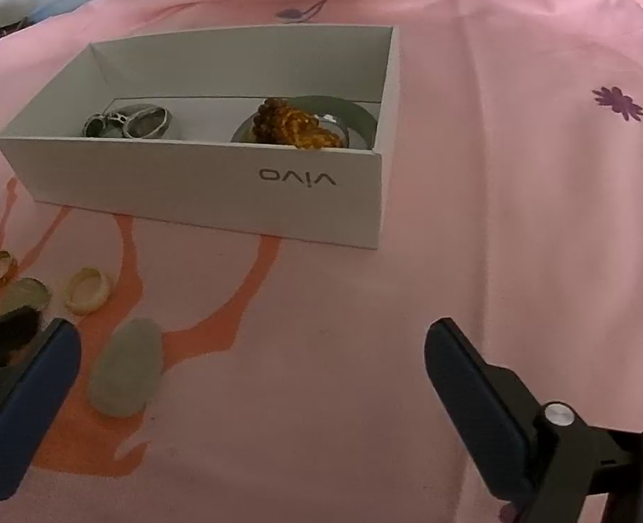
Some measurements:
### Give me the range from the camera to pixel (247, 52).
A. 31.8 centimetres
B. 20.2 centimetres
B

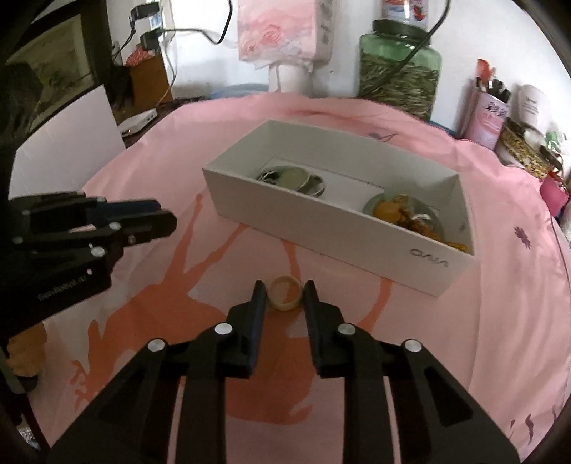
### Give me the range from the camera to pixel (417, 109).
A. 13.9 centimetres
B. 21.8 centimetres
B

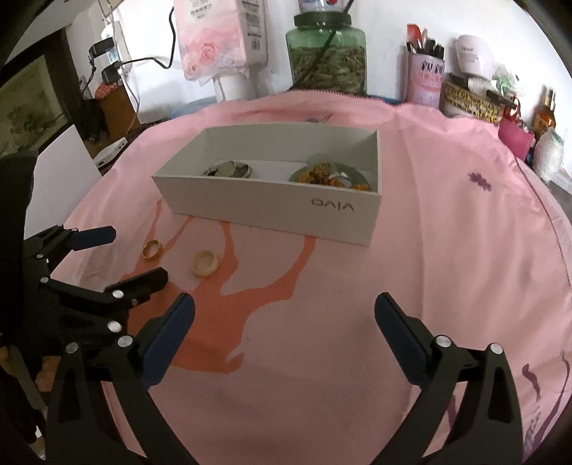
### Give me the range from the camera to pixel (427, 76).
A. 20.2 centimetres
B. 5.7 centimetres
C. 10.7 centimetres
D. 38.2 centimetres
A

